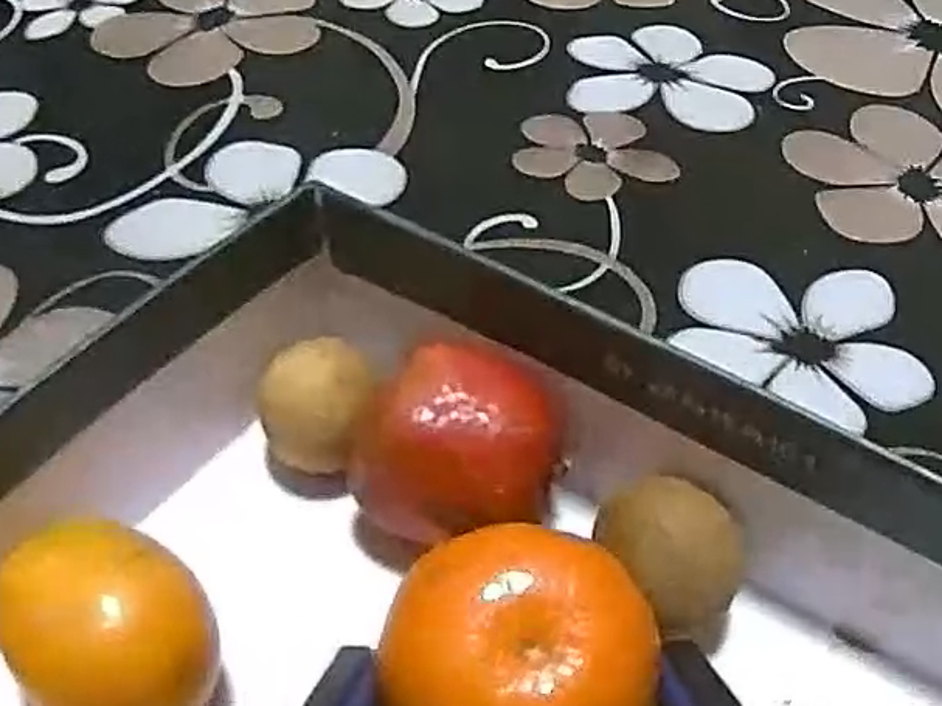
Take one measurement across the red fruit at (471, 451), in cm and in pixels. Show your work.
Real span ≈ 3.1 cm
Edge pixels: (363, 423), (552, 473)
Apparent span = sqrt((552 - 363)^2 + (473 - 423)^2) = 196 px
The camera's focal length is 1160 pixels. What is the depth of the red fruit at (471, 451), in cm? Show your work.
Distance from the camera = focal length * real span / apparent span = 1160 * 3.1 / 196 = 18.3 cm
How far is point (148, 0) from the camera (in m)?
0.333
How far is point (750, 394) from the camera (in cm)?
16.9
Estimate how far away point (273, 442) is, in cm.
19.8
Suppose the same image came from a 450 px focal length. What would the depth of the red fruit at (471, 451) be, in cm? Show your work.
Distance from the camera = focal length * real span / apparent span = 450 * 3.1 / 196 = 7.1 cm
